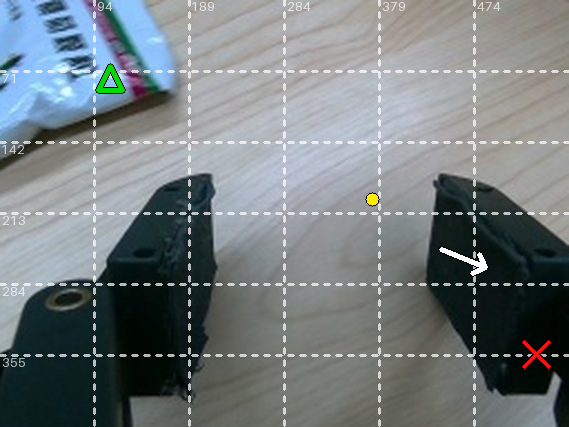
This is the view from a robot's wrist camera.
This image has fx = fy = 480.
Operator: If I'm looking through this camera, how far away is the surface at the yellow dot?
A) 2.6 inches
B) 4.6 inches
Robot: B
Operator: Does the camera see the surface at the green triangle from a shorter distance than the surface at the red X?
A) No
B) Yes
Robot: A
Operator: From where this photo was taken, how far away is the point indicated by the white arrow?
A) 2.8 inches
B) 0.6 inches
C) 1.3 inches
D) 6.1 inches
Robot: A
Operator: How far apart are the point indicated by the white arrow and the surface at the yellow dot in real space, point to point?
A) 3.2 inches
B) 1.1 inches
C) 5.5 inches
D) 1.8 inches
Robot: D
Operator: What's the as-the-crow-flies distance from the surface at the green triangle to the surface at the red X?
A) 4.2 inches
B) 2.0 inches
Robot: A
